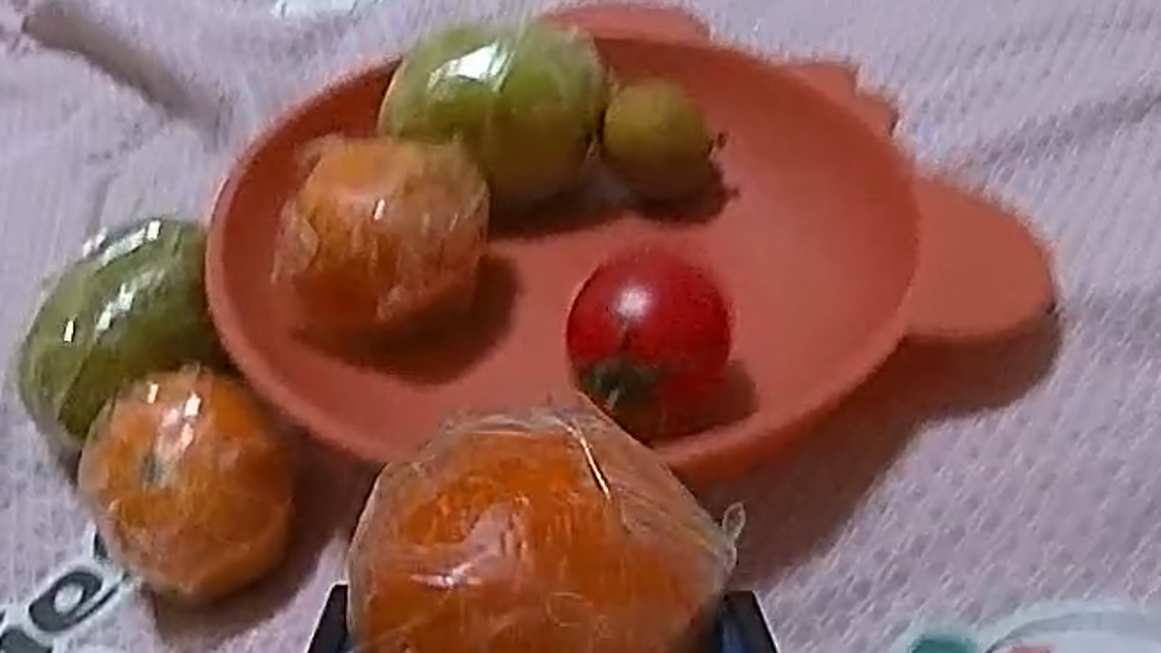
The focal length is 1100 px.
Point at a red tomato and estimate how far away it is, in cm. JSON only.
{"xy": [646, 332], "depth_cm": 17.4}
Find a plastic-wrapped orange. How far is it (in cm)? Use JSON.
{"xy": [537, 575], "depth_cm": 9.9}
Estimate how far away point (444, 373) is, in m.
0.211
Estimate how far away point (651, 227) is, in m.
0.232
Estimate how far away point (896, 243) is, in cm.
18.8
